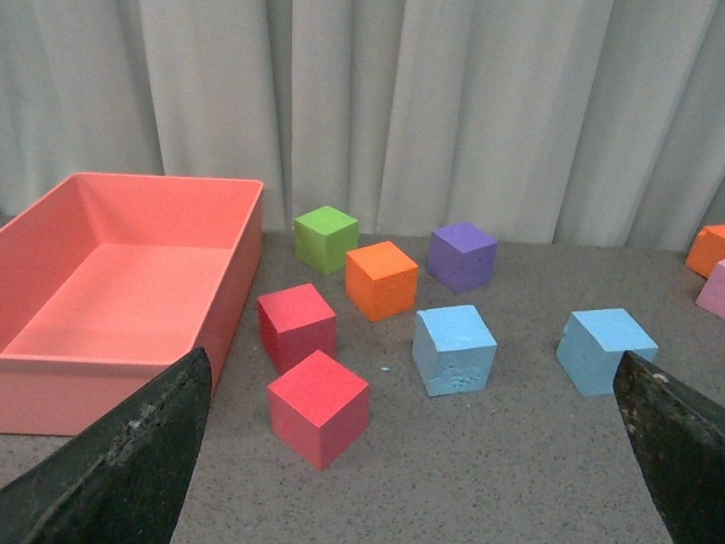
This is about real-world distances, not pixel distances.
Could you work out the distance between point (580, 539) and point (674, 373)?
Around 24.9 cm.
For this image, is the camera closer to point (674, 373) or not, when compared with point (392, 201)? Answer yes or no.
Yes.
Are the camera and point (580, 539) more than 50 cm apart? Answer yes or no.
No.
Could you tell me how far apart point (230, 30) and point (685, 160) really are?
Around 63.2 cm.
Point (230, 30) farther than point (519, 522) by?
Around 21.3 cm.
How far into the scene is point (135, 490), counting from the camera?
Around 7.1 cm.
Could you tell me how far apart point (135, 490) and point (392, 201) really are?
Around 64.4 cm.
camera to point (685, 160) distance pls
Around 67.5 cm.
